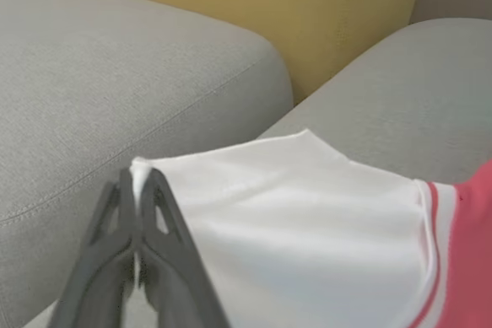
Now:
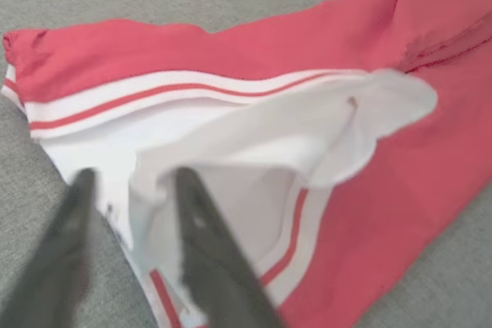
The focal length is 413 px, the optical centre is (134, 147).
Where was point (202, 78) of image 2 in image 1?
out of view
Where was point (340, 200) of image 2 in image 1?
out of view
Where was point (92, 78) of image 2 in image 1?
out of view
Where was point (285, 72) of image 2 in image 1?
out of view
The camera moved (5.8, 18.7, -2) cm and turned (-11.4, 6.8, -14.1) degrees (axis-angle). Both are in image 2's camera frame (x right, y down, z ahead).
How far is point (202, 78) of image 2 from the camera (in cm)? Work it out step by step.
Same point in image 1: out of view, so can't triangulate
Estimated depth ≈ 18.6 cm
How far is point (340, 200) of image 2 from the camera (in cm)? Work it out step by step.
Same point in image 1: out of view, so can't triangulate
Estimated depth ≈ 17.7 cm
